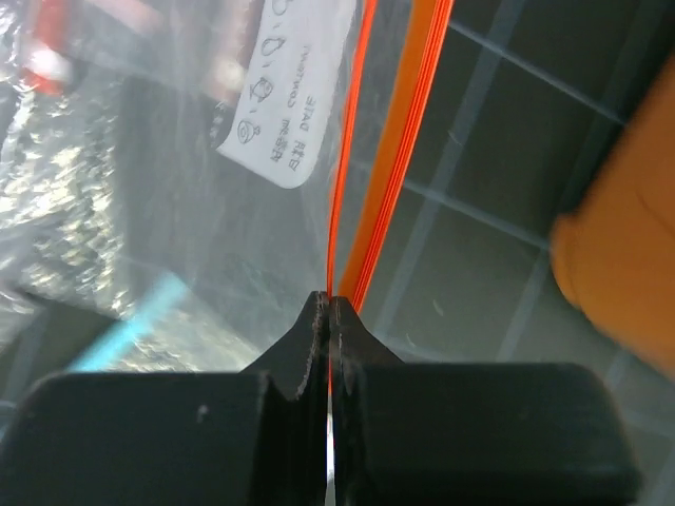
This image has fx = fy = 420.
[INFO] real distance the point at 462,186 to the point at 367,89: 93 mm
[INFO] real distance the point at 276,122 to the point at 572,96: 215 mm
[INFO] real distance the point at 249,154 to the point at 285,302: 98 mm
